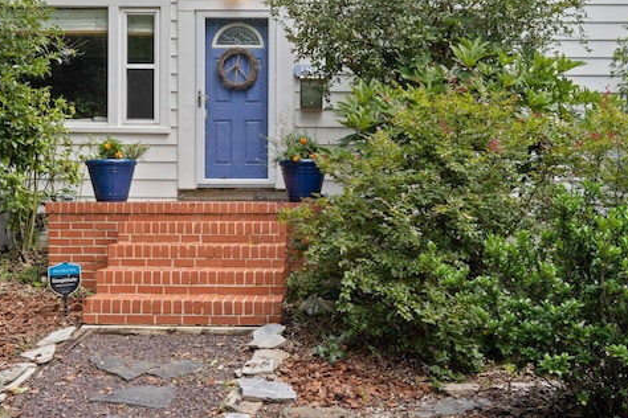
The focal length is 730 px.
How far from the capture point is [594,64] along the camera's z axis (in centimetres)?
753

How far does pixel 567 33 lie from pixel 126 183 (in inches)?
159

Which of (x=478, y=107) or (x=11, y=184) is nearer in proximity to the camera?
(x=478, y=107)

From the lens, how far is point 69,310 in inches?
213

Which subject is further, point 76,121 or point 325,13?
point 76,121

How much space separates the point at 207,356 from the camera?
4590 mm

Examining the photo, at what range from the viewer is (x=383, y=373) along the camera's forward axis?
4.24 metres

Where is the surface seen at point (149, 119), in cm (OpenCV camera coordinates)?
(-175, -97, 773)

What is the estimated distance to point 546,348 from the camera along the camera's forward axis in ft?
10.7

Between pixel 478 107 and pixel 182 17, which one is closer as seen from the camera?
pixel 478 107

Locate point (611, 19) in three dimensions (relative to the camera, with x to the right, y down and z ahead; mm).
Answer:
(3153, -2018, 7470)

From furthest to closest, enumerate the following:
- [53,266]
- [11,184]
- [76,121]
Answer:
[76,121], [11,184], [53,266]

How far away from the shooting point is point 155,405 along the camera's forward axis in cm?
385

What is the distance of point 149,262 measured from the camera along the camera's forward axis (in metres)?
5.61

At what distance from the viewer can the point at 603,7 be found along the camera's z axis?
745 centimetres

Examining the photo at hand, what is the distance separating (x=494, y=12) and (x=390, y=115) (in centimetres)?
192

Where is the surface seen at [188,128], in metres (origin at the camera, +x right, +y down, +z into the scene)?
(-1.32, -0.86, 7.66)

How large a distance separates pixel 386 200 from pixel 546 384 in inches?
53.0

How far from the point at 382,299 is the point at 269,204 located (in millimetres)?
1705

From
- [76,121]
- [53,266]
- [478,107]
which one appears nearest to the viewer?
[478,107]

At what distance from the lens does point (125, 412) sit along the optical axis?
12.4ft

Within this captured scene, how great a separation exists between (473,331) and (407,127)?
1262 millimetres

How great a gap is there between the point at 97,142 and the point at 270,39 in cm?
214
